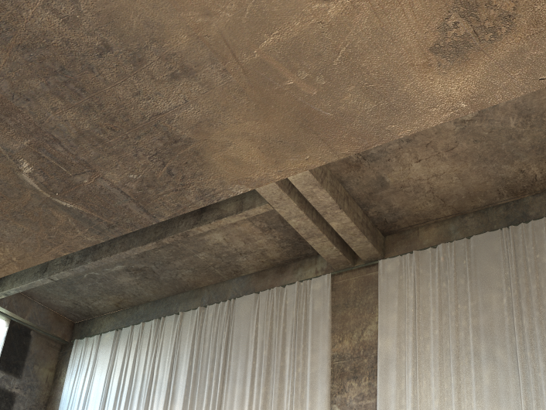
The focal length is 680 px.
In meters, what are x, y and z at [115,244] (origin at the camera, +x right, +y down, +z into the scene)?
(-3.32, 0.84, 14.64)

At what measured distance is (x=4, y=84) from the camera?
148 inches

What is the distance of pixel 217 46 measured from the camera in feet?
11.3

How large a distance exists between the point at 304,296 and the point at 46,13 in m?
11.2

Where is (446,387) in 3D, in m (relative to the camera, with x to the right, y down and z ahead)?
(2.98, 3.10, 11.21)

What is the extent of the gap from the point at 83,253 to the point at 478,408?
29.6 ft

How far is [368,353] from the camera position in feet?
41.5

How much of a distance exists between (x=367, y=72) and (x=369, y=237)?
1008 centimetres

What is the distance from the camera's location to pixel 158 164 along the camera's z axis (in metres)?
4.16

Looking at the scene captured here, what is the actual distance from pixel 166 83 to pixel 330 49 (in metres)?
0.86

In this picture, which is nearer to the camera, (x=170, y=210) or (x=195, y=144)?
(x=195, y=144)

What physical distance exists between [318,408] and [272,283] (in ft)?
11.5

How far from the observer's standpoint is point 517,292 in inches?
451

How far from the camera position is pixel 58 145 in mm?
4104

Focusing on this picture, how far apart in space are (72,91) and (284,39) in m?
1.18

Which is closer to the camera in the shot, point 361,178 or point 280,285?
point 361,178

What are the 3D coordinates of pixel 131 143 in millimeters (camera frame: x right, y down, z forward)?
(-804, -337, 4036)

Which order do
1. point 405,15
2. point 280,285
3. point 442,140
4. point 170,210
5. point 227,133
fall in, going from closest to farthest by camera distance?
point 405,15
point 227,133
point 170,210
point 442,140
point 280,285

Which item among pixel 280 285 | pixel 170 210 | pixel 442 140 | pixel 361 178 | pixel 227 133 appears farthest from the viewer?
pixel 280 285

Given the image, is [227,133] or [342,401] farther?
[342,401]

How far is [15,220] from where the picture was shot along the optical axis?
476cm

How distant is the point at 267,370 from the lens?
534 inches

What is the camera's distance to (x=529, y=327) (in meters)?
11.0
